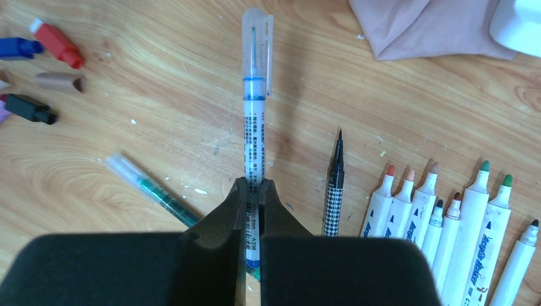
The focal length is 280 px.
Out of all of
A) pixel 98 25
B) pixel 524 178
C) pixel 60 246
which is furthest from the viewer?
pixel 98 25

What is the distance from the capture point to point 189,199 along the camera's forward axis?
19.8cm

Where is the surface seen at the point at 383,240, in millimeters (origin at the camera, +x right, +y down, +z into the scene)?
(14, 11, 33)

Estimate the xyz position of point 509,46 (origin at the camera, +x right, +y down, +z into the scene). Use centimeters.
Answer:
(13.0, -5.6, 14.6)

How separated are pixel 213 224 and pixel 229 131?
111mm

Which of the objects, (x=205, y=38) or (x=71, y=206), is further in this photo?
(x=71, y=206)

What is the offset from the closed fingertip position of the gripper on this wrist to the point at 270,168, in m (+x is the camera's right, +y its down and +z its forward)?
(0.008, -0.008, 0.041)

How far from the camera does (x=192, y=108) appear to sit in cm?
19.2

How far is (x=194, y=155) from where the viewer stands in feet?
0.639

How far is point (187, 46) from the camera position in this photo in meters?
0.189

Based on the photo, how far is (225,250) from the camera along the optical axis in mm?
54

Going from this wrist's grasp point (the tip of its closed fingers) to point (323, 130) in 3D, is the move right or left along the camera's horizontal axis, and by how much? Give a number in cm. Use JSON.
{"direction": "right", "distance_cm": 4.3}

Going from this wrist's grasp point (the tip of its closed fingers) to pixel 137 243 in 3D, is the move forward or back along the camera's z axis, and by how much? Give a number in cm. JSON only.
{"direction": "back", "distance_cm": 11.6}

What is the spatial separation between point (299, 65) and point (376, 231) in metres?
0.119

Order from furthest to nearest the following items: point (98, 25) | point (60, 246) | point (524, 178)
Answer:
point (98, 25)
point (524, 178)
point (60, 246)

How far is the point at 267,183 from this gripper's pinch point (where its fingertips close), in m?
0.016

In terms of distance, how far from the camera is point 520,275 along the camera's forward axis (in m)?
0.171

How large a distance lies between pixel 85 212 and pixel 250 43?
0.181 meters

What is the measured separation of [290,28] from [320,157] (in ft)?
0.289

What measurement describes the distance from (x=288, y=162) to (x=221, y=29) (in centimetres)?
10.1

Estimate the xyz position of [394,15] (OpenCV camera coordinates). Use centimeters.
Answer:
(7.4, -7.9, 15.9)

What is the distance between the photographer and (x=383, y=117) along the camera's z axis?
0.587ft

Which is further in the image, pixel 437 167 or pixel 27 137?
pixel 27 137

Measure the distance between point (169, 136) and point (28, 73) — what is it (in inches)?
4.68

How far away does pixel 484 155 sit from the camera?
0.174 meters

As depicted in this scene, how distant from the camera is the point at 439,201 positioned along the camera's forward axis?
17.5cm
